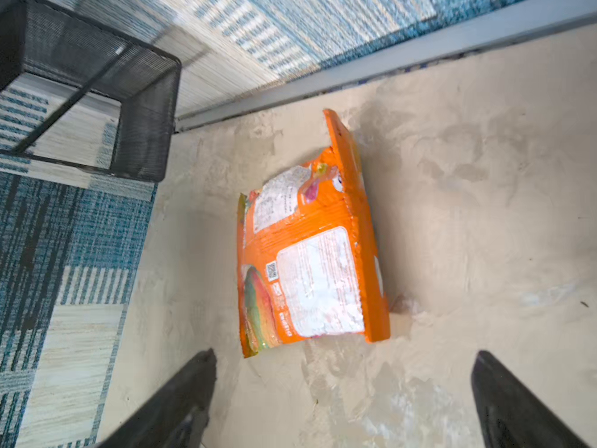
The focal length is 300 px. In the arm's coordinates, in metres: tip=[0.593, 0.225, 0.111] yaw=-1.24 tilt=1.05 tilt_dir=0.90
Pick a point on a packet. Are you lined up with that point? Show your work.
Packet: pixel (308, 255)
Spot straight below the gripper: (454, 351)
Offset right in the image ≈ -0.074 m
Offset up in the image ≈ 0.051 m
Image right, in the arm's axes = (cos(yaw), sin(yaw)) = (cos(-1.24), sin(-1.24)) = (0.325, -0.946)
Image up, in the arm's axes = (-sin(yaw), cos(yaw)) = (0.946, 0.325)
Move = offset right * image right + offset up * image up = -0.074 * (0.325, -0.946) + 0.051 * (0.946, 0.325) = (0.024, 0.087) m
New position = tip + move = (0.593, 0.225) + (0.024, 0.087) = (0.617, 0.312) m
Length of the move = sqrt(0.024^2 + 0.087^2) = 0.090 m
Lined up (within 0.02 m)? 0.090 >= 0.02, so no
